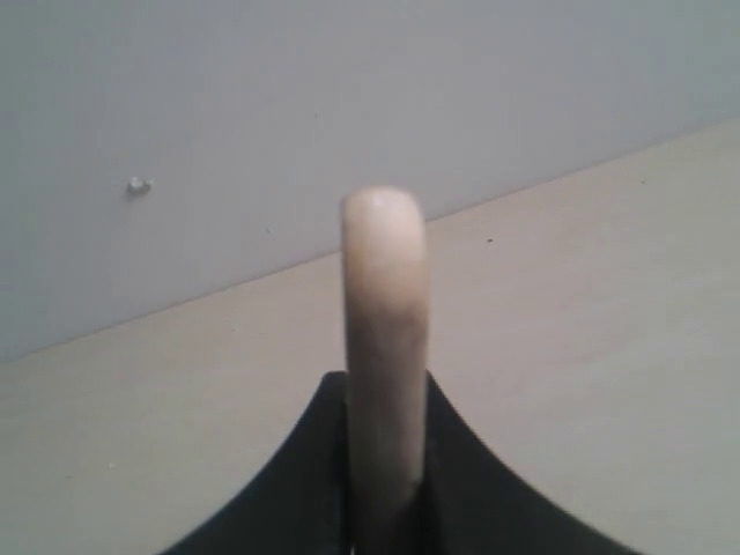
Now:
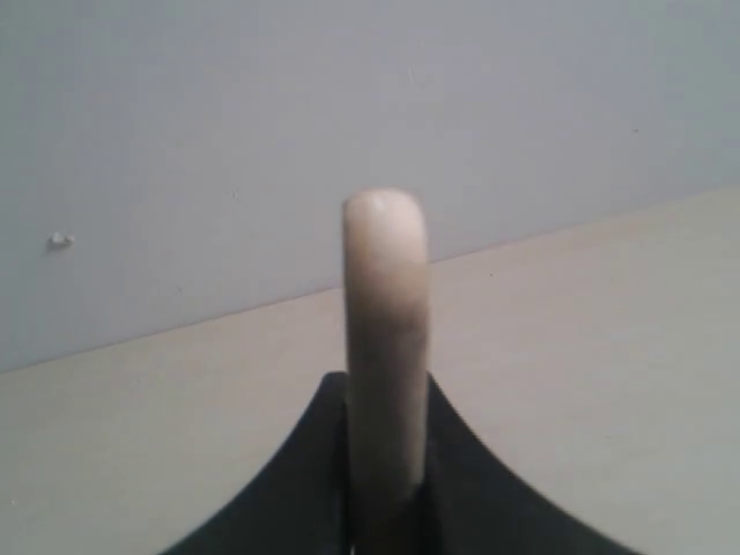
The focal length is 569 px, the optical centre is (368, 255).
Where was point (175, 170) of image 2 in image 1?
[247, 92]
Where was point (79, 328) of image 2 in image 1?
[170, 281]
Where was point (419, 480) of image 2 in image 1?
on the gripper
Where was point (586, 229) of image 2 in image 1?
out of view
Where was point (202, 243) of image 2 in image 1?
[286, 176]
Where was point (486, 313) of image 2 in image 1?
[640, 230]
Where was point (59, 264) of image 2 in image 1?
[141, 212]
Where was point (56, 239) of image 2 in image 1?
[134, 184]
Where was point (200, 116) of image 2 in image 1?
[268, 19]
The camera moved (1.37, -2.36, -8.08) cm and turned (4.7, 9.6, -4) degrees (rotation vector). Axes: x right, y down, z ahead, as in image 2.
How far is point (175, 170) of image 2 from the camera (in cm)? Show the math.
In image 1: (247, 92)
Lens distortion: small
Corrected for the turn = (247, 92) rotated by (-4.7, -9.6, 4) degrees = (157, 123)
Shift in y = 123 - 170 = -47 px
Pixels from centre = 123 - 255 = -132 px
Depth = (focal length * move down - pixels from centre * move ahead) / shift = (569 * (-2.36) - (-132) * (-8.08)) / (-47) = (-1342.84 - 1066.56) / (-47) = -2409.4 / (-47) = 51.3 cm
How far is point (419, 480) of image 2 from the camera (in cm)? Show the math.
In image 1: it moves with the camera, so can't triangulate
Depth by eye ≈ 8.3 cm
